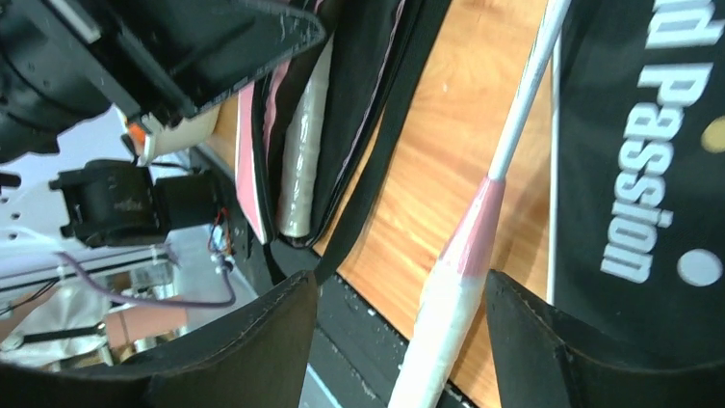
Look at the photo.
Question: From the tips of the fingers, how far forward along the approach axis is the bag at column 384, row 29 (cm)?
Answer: 15.3cm forward.

